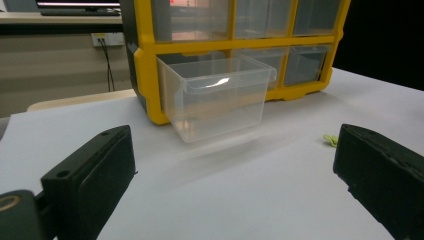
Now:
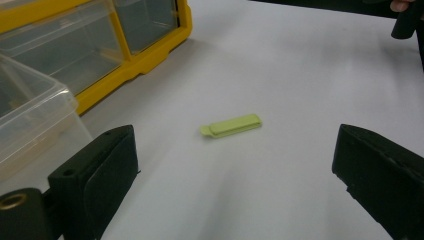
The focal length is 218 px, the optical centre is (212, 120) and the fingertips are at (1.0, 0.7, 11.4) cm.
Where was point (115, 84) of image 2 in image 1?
[266, 98]
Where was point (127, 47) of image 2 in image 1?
[283, 79]
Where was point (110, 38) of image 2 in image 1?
[277, 70]
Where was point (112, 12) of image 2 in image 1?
[286, 55]
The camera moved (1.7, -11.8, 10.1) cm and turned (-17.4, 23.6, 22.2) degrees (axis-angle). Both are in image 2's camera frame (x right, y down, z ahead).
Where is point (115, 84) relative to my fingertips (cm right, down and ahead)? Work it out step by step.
Same point in image 1: (266, 98)
Lens distortion: small
Without the rotation = (266, 98) rotated by (17.4, -23.6, -22.2) degrees = (150, 25)
Disparity in y = 25 - 84 = -59 px
Pixels from centre = 25 - 120 = -95 px
Depth = (focal length · move down - pixels from centre · move ahead) / disparity = (218 · (-11.8) - (-95) · 10.1) / (-59) = (-2572.4 - (-959.5)) / (-59) = -1612.9 / (-59) = 27.3 cm
Right of the camera = (x - centre x) · depth / focal length = (115 - 212) · 27.3 / 218 = -12.1 cm
Down from the camera = (y - centre y) · depth / focal length = (84 - 120) · 27.3 / 218 = -4.5 cm
From the fingertips = (right, down, depth) - fingertips = (-12.1, -4.5, 27.3) - (1.0, 0.7, 11.4) = (-13.1, -5.2, 15.9) cm
Would closing now pinch that exact spot? no
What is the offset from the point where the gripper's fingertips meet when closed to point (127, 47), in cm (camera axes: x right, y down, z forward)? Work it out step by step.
Same point in image 1: (283, 79)
Lens distortion: small
Without the rotation = (283, 79) rotated by (17.4, -23.6, -22.2) degrees = (159, -2)
Disparity in y = -2 - 47 = -49 px
Pixels from centre = -2 - 120 = -122 px
Depth = (focal length · move down - pixels from centre · move ahead) / disparity = (218 · (-11.8) - (-122) · 10.1) / (-49) = (-2572.4 - (-1232.2)) / (-49) = -1340.2 / (-49) = 27.4 cm
Right of the camera = (x - centre x) · depth / focal length = (127 - 212) · 27.4 / 218 = -10.7 cm
Down from the camera = (y - centre y) · depth / focal length = (47 - 120) · 27.4 / 218 = -9.2 cm
From the fingertips = (right, down, depth) - fingertips = (-10.7, -9.2, 27.4) - (1.0, 0.7, 11.4) = (-11.7, -9.9, 16.0) cm
Would closing now pinch that exact spot? no
